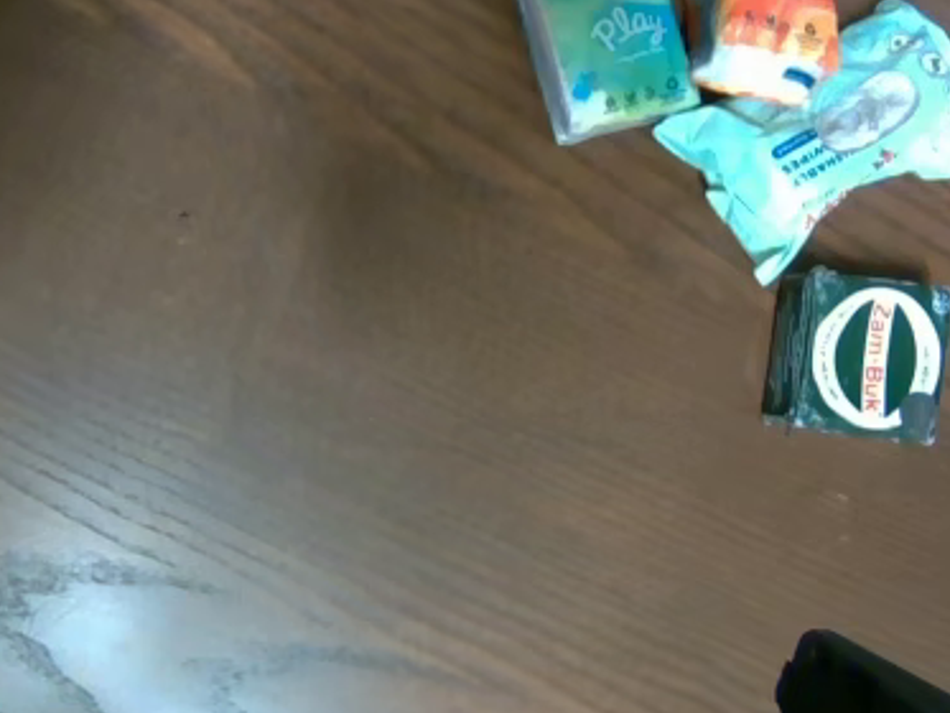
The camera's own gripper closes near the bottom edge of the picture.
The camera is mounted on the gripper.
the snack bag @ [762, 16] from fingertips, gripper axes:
right by 5.3 in; up by 2.5 in; forward by 9.6 in
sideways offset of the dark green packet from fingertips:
right by 7.5 in
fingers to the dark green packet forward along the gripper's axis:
9.0 in
